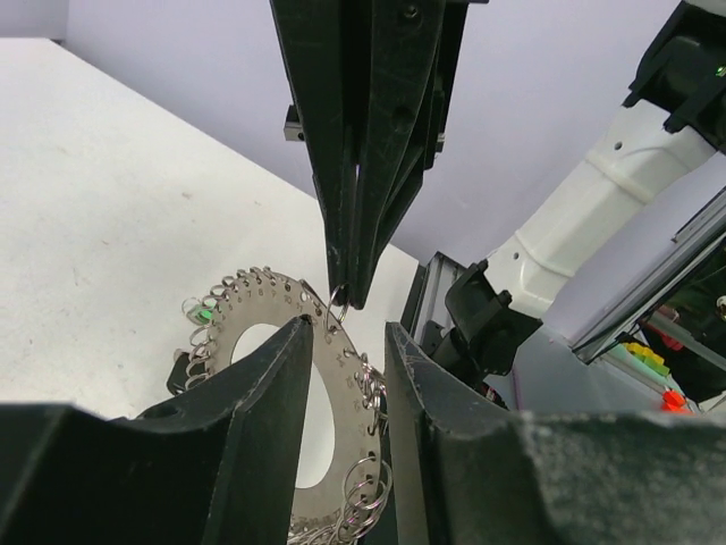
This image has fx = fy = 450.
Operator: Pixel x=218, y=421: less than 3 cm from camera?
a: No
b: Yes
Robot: a: No
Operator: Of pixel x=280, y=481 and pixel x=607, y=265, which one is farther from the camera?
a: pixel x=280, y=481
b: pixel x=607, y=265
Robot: b: pixel x=607, y=265
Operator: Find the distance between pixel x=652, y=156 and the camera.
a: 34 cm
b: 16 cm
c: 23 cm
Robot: a: 34 cm
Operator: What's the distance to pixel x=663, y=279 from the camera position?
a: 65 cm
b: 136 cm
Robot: a: 65 cm
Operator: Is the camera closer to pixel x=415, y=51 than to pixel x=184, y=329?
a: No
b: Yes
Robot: b: Yes
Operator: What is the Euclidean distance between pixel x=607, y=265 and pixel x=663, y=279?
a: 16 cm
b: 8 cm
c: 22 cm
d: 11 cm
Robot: b: 8 cm
